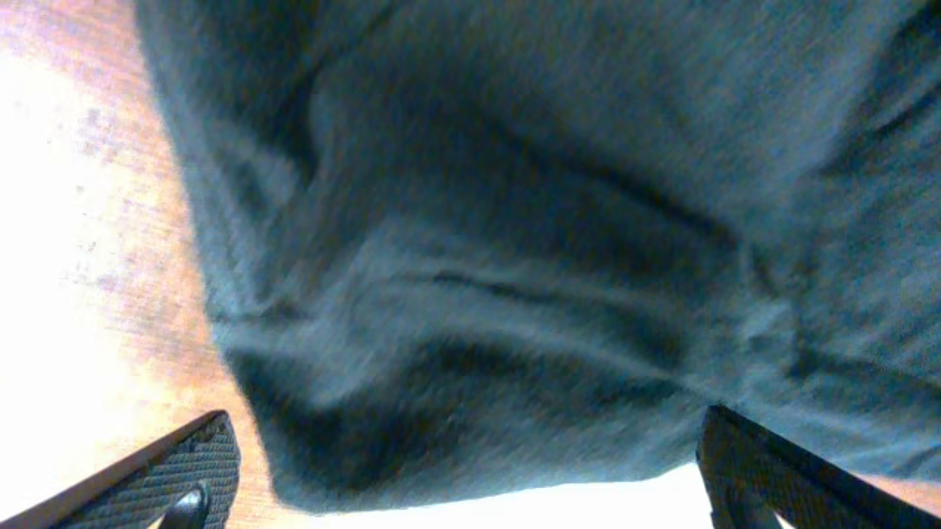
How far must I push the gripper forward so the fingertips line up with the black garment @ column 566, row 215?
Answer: 2 centimeters
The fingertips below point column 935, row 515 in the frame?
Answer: no
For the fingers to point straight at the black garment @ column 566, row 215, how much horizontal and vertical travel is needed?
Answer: 2 centimeters to the right, 4 centimeters up
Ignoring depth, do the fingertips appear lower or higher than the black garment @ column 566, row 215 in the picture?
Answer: lower
